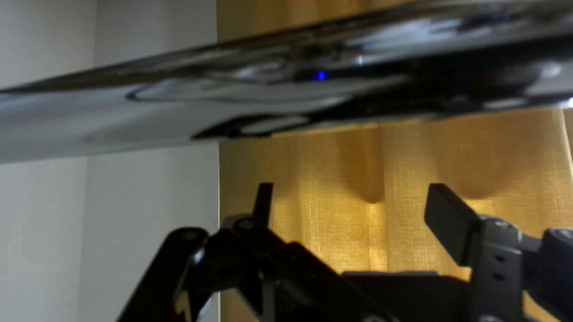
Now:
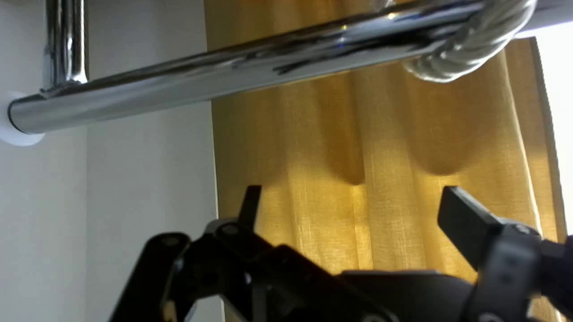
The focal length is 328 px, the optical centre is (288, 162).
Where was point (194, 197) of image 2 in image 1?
[197, 202]
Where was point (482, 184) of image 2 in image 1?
[521, 214]
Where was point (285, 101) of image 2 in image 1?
hidden
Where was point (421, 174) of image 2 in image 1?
hidden
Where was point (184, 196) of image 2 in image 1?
[186, 200]
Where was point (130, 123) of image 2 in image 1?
hidden
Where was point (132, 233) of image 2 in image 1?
[129, 236]
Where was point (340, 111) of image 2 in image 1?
hidden
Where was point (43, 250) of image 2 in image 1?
[35, 249]
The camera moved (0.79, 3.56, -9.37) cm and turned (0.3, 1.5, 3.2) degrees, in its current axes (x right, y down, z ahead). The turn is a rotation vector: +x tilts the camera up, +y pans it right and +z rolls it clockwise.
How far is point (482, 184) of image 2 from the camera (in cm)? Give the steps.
Match in image 1: (521, 214)
Lens distortion: small
With the camera's turn undone = (521, 214) rotated by (-0.3, -1.5, -3.2) degrees = (511, 202)
Parallax in x = 511 - 482 = 29 px
Pixels from centre = 511 - 288 = 223 px
Depth = (focal length × move right - pixels from centre × move ahead) / parallax = (328 × 0.79 - 223 × (-9.37)) / 29 = (259.12 - (-2089.51)) / 29 = 2348.63 / 29 = 81.0 cm
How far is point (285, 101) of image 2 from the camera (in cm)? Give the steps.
Match in image 1: hidden, so can't triangulate
Estimated depth ≈ 101.5 cm
